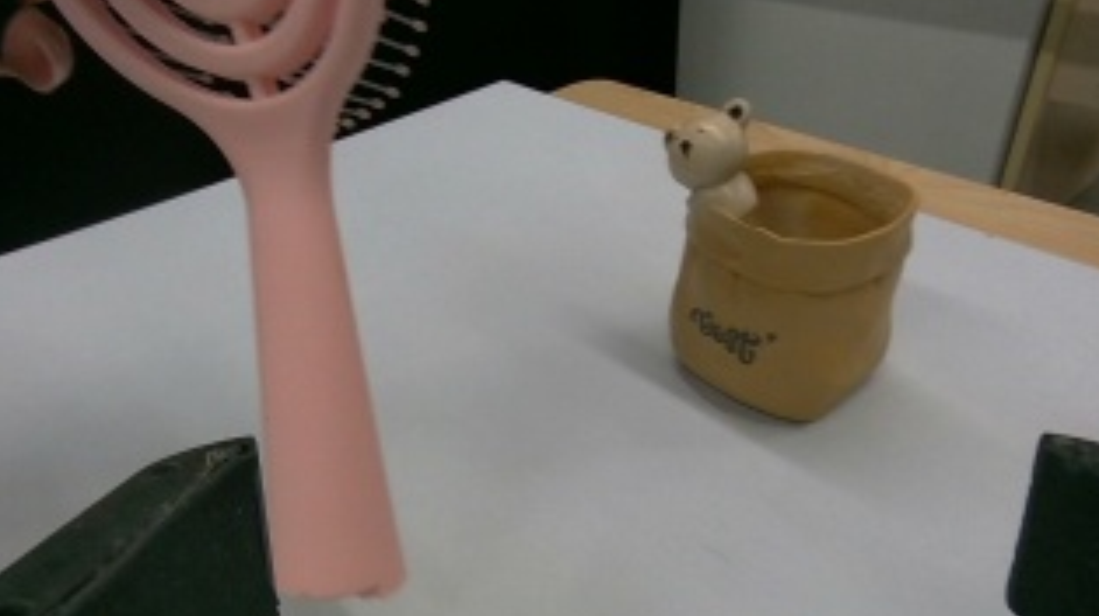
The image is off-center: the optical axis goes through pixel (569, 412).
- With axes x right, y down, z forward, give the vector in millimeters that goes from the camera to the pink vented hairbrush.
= -63, -69, 147
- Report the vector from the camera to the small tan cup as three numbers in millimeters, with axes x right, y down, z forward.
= 71, -46, 247
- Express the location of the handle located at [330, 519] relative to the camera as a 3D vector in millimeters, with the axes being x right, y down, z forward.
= -51, 23, 164
